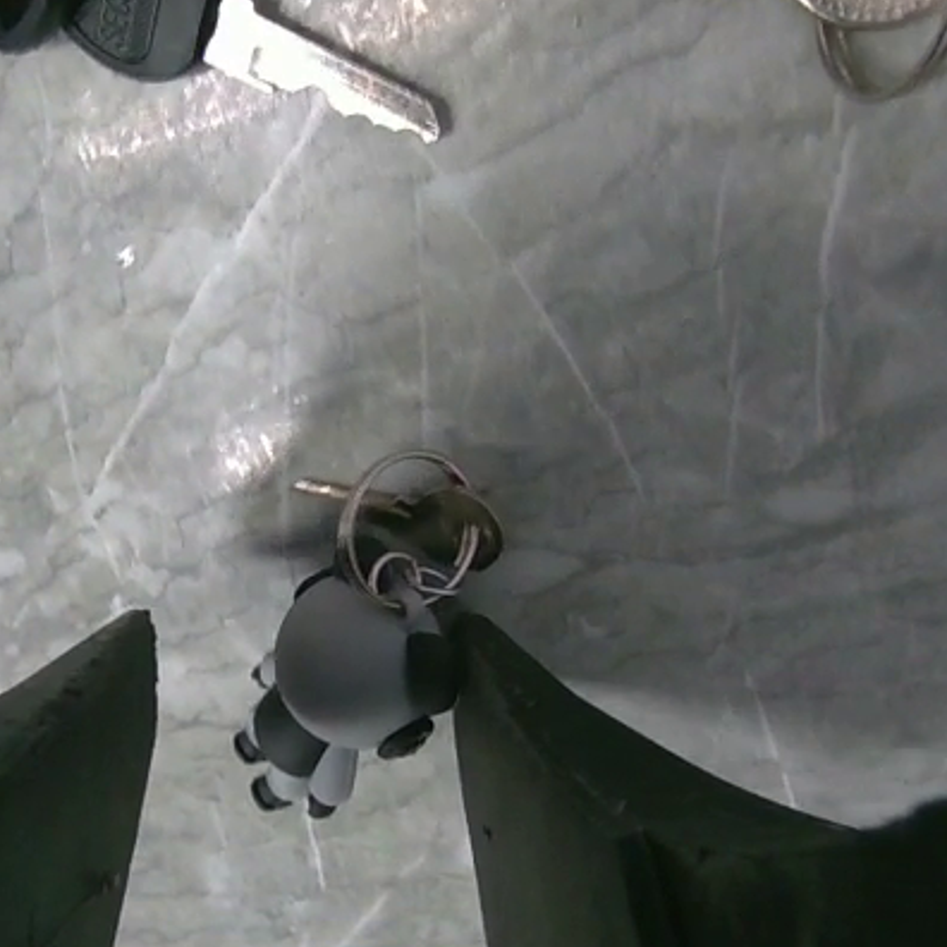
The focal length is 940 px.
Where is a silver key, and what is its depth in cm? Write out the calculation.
Pixel: (259, 51)
Endpoints: (215, 24), (438, 135)
Apparent size = √((438 − 215)² + (135 − 24)²) = 249 px
Real size ≈ 3.1 cm
Depth = focal length × real size ÷ apparent size = 940 × 3.1 ÷ 249 = 11.7 cm
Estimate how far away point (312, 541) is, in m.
0.153
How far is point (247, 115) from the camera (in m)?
0.123
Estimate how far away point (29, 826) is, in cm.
8.8
